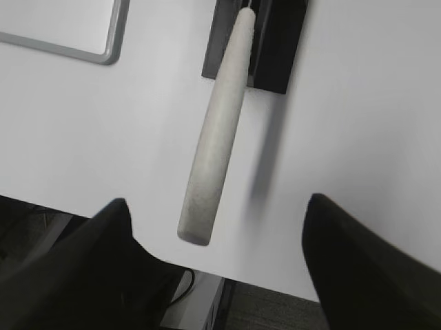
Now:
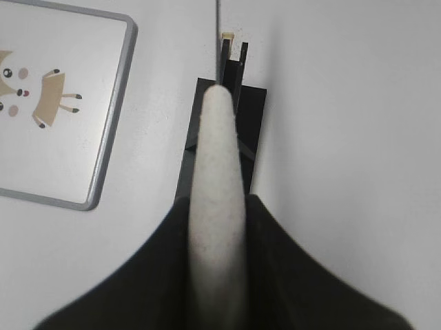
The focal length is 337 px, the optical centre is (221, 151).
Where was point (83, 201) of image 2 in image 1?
[101, 52]
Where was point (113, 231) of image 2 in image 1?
[137, 91]
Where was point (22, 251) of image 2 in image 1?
[38, 110]
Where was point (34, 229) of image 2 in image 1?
[48, 86]
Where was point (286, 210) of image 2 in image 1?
[349, 72]
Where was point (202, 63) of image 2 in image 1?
out of view
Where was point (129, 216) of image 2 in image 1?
[154, 75]
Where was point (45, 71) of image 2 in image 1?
out of view
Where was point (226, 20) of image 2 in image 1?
out of view
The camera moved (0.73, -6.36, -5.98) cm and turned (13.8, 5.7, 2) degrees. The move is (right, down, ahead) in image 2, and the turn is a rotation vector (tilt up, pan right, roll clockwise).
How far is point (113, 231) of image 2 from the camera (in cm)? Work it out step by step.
Same point in image 1: (137, 91)
Lens distortion: small
Without the rotation = (137, 91) rotated by (-13.8, -5.7, -2) degrees = (101, 176)
Shift in y = 176 − 231 = -55 px
Pixels from centre = 176 − 151 = 25 px
Depth = (focal length × move down − pixels from centre × move ahead) / shift = (337 × (-6.36) − 25 × (-5.98)) / (-55) = (-2143.32 − (-149.5)) / (-55) = -1993.82 / (-55) = 36.3 cm
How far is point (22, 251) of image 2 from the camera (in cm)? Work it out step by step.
Same point in image 1: (38, 110)
Lens distortion: small
Without the rotation = (38, 110) rotated by (-13.8, -5.7, -2) degrees = (-9, 199)
Shift in y = 199 − 251 = -52 px
Pixels from centre = 199 − 151 = 48 px
Depth = (focal length × move down − pixels from centre × move ahead) / shift = (337 × (-6.36) − 48 × (-5.98)) / (-52) = (-2143.32 − (-287.04)) / (-52) = -1856.28 / (-52) = 35.7 cm
